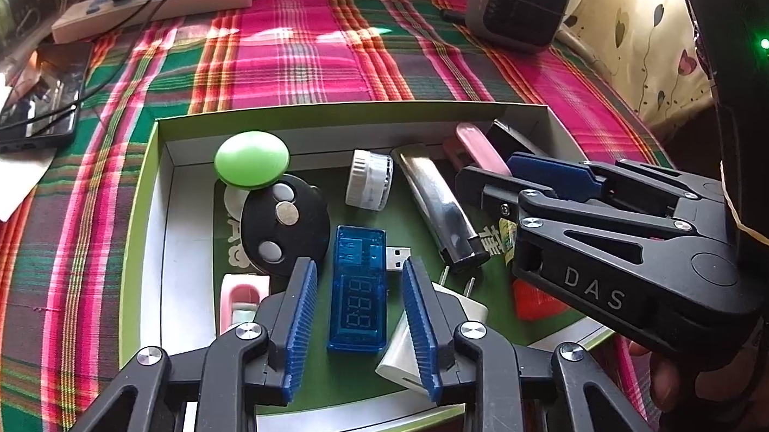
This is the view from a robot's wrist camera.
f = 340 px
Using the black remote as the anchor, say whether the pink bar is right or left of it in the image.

right

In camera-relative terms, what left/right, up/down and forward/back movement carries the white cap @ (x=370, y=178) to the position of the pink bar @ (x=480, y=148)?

6.2 centimetres to the right, 1.7 centimetres up, 2.4 centimetres forward

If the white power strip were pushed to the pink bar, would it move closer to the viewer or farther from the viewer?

closer

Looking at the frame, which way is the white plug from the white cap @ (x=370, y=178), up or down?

down

